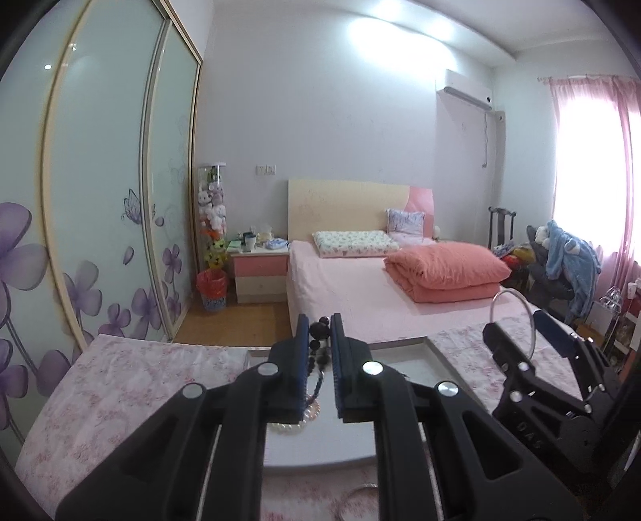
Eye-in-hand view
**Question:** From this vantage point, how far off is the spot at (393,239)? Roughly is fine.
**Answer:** 208 cm

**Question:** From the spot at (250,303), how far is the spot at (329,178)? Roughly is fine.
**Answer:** 131 cm

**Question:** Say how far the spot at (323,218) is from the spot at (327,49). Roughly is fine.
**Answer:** 173 cm

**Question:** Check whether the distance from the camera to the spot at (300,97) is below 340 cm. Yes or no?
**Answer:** Yes

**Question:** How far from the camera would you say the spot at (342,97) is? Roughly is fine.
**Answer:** 193 cm

